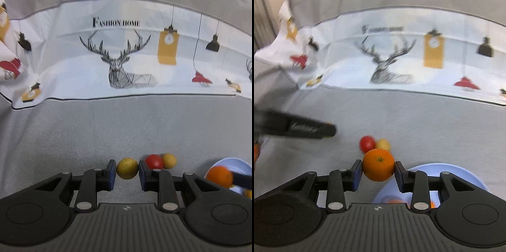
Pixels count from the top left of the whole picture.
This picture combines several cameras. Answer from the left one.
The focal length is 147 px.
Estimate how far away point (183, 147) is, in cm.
26.9
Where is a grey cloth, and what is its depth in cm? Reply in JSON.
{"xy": [112, 130], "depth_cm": 27.1}
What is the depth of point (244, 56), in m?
0.386
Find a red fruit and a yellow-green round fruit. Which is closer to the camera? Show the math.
Red fruit: at (154, 161), depth ≈ 23.0 cm
Yellow-green round fruit: at (127, 168), depth ≈ 14.0 cm
Comparison: 14.0 < 23.0
Answer: yellow-green round fruit
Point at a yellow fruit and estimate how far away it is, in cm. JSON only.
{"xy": [169, 160], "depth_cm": 23.6}
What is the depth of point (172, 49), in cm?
37.9
